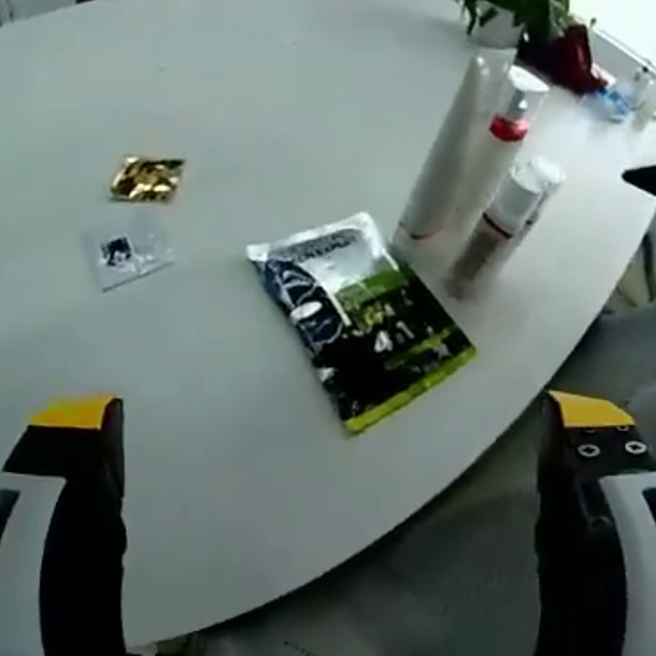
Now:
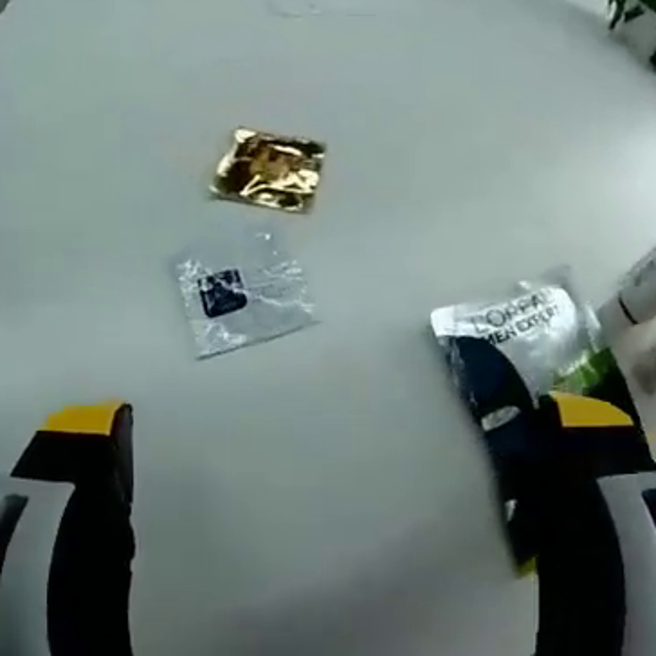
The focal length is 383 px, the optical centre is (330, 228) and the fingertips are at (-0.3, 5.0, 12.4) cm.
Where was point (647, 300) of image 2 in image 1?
[418, 216]
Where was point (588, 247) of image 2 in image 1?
[388, 198]
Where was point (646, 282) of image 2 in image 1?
[414, 204]
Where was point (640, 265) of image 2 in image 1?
[410, 195]
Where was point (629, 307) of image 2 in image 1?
[407, 226]
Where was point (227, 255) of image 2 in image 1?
[119, 232]
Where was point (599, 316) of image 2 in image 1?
[390, 238]
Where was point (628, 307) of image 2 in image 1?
[406, 226]
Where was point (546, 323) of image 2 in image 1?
[342, 247]
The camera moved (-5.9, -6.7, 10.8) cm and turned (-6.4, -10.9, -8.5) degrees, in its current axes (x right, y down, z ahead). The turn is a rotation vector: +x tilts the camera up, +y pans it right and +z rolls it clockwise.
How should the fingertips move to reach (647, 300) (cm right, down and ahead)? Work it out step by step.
Same point in image 1: (418, 216)
Lens distortion: too large to triangulate
Depth by eye ≈ 15.7 cm
Right of the camera ≈ 17.9 cm
Down from the camera ≈ 4.0 cm
From the fingertips = (right, down, depth) - fingertips = (17.9, 4.0, 15.7) - (-0.3, 5.0, 12.4) = (18.2, -1.0, 3.3) cm
Between the fingers? no
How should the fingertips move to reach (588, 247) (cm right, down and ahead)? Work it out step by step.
Same point in image 1: (388, 198)
Lens distortion: too large to triangulate
Depth by eye ≈ 23.7 cm
Right of the camera ≈ 19.1 cm
Down from the camera ≈ 1.4 cm
From the fingertips = (right, down, depth) - fingertips = (19.1, 1.4, 23.7) - (-0.3, 5.0, 12.4) = (19.4, -3.6, 11.3) cm
Between the fingers? no
